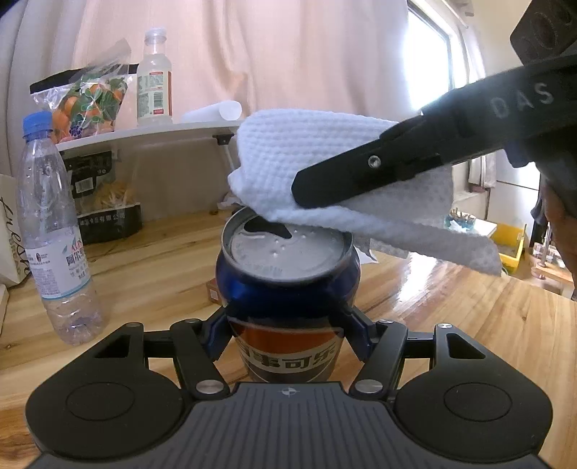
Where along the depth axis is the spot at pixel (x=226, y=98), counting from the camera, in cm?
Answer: about 64.1 cm
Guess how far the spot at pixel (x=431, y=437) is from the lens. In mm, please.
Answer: about 39 mm
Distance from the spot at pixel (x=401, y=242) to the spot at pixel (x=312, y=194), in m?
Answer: about 0.042 m
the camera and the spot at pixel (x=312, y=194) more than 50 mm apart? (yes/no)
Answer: yes
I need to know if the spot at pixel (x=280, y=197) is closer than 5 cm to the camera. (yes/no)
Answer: no
